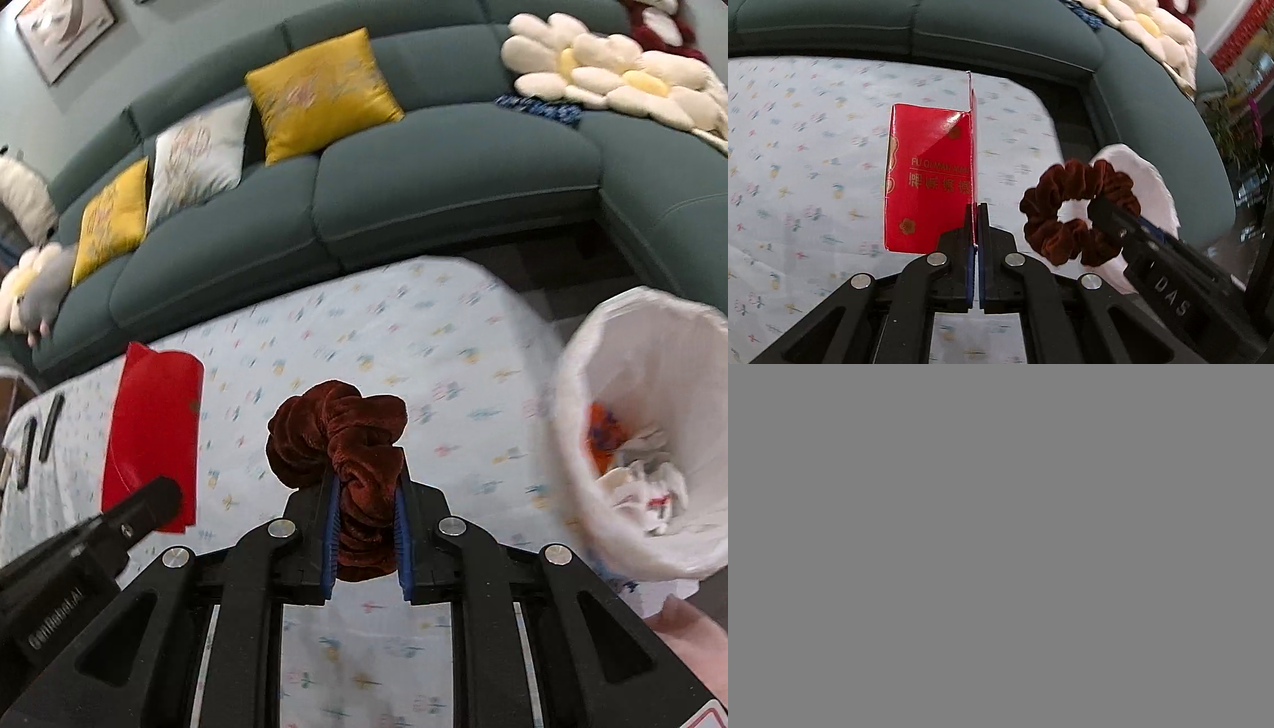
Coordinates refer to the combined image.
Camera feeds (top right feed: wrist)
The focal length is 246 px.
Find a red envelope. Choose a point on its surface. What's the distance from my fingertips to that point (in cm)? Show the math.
Where the fingertips would meet: at (976, 210), depth ≈ 13.1 cm
Red envelope: at (928, 183), depth ≈ 12.9 cm
Ahead = object depth − fingertip depth = 12.9 − 13.1 = -0.2 cm
Right of the fingertips ≈ -2.6 cm
Down from the fingertips ≈ -1.5 cm
Straight-line distance = √(ahead² + right² + down²) = √((-0.2)² + (-2.6)² + (-1.5)²) = 3.0 cm
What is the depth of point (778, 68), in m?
0.305
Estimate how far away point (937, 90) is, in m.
0.372
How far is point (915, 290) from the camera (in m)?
0.063
